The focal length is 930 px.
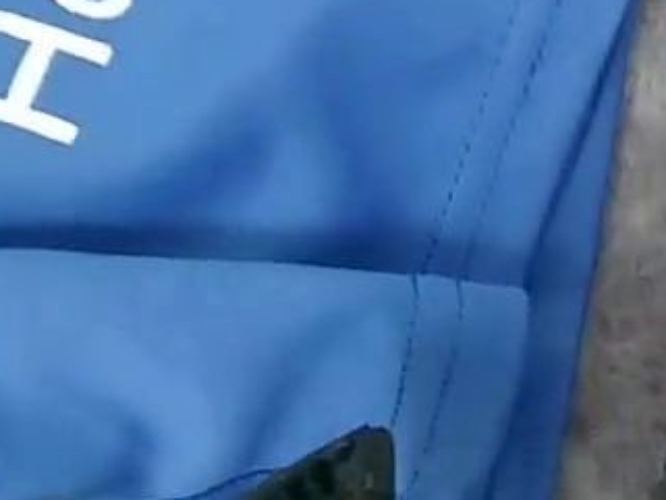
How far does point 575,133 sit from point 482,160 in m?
0.016

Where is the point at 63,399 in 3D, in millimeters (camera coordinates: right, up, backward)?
(-38, -21, -138)

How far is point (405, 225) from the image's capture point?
0.492 feet

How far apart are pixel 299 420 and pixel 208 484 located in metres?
0.017

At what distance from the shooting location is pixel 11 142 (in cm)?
14.7

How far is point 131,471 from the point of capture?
0.464 ft

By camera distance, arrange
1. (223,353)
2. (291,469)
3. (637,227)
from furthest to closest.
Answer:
1. (637,227)
2. (223,353)
3. (291,469)

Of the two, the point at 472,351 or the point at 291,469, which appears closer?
the point at 291,469

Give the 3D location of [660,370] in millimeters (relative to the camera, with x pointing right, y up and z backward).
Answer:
(59, -22, -162)

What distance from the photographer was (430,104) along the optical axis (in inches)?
5.84

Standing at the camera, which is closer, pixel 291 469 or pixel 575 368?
pixel 291 469

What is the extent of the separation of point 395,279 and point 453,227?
18 millimetres

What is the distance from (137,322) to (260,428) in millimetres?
24

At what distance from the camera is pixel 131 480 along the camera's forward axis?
0.142 meters

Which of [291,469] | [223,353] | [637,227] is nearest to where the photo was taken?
[291,469]

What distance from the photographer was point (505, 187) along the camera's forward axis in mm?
150

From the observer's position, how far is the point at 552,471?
15.4cm

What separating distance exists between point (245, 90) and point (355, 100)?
1.7 cm

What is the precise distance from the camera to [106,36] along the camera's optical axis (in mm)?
149

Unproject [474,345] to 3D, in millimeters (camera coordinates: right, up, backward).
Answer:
(21, -14, -138)

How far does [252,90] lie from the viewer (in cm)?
14.7

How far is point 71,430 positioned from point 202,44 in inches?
2.37

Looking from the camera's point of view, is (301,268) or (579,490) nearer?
(301,268)
